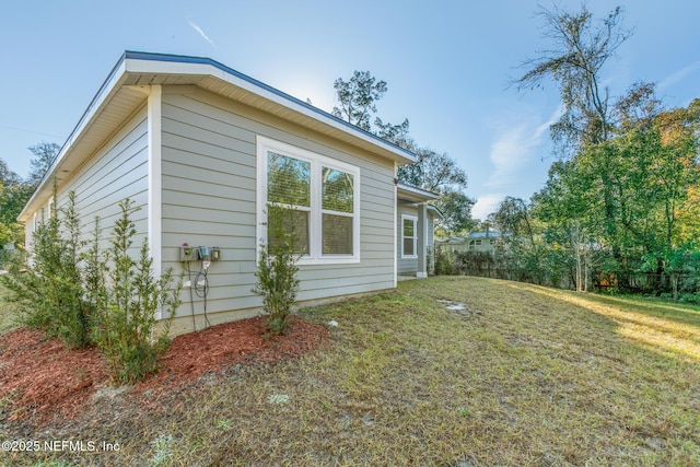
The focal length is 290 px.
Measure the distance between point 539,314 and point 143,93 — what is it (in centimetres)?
691

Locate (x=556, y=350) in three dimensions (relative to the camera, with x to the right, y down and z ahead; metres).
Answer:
(2.62, 1.49, 3.72)

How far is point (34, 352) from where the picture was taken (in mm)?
3295

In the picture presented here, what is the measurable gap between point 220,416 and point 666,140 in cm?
1242

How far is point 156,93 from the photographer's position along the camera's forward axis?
3244 mm

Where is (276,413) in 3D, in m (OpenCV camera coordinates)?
(-0.55, 1.34, 2.17)

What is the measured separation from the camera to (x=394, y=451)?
1857mm

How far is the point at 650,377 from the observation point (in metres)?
3.06

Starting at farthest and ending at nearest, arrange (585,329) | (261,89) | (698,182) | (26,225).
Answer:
(26,225), (698,182), (585,329), (261,89)

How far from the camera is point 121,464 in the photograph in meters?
1.72

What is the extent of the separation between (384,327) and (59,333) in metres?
3.70

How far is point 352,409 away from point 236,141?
3392 millimetres

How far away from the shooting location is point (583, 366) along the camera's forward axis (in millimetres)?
3260

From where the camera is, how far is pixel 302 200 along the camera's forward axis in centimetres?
464

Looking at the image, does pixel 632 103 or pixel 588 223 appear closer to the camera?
pixel 588 223

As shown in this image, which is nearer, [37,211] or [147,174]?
[147,174]

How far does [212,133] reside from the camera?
3654 millimetres

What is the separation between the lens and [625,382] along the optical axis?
115 inches

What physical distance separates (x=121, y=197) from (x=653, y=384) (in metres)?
6.53

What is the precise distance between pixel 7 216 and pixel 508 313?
99.9 feet

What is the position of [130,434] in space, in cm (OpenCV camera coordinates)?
(-145, 133, 194)

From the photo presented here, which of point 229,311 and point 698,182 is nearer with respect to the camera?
point 229,311

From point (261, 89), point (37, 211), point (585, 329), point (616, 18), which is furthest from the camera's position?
point (37, 211)
